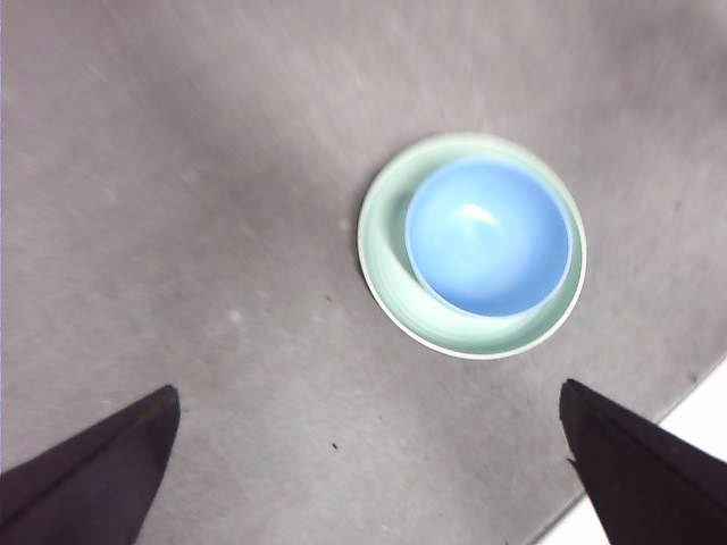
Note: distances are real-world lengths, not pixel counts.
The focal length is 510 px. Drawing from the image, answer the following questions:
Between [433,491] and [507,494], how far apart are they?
0.198ft

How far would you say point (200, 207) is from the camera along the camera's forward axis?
465mm

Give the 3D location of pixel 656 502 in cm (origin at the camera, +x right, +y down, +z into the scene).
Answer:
(4.7, 3.8, 8.6)

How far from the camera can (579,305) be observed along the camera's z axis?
0.468 m

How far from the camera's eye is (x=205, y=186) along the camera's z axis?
47.0 centimetres

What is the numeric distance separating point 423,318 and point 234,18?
35.0cm

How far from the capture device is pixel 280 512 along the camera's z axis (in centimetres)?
40.5

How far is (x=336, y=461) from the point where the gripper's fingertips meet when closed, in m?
0.320

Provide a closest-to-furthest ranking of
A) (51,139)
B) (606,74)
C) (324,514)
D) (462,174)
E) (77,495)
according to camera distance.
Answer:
(77,495) < (324,514) < (462,174) < (51,139) < (606,74)

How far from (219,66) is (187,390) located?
0.306m

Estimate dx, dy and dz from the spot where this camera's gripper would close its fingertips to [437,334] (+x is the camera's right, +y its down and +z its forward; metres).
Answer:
(0.055, 0.023, 0.320)

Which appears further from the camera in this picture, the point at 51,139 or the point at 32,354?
the point at 51,139

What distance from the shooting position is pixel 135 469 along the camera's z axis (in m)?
0.103

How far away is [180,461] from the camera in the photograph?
40.9 cm

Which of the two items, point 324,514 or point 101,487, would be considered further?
point 324,514

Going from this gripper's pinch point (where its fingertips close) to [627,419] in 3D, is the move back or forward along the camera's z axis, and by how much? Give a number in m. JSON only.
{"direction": "back", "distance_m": 0.025}

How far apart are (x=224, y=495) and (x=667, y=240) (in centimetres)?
45.2

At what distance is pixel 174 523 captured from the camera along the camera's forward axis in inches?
15.65

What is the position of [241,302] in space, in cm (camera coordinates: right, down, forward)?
(-11.3, 2.5, 44.5)

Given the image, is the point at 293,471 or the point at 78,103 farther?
the point at 78,103

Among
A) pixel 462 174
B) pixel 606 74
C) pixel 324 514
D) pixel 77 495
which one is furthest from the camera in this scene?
pixel 606 74

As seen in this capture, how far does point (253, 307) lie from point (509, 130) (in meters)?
0.298

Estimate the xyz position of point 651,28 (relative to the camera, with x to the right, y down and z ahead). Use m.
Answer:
(0.295, -0.259, 0.546)

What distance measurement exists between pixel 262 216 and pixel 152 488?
373mm

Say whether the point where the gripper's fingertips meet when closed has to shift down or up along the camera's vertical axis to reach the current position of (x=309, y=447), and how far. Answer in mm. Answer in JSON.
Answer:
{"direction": "down", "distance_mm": 112}

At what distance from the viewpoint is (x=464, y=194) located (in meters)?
0.463

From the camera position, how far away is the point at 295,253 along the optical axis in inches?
18.09
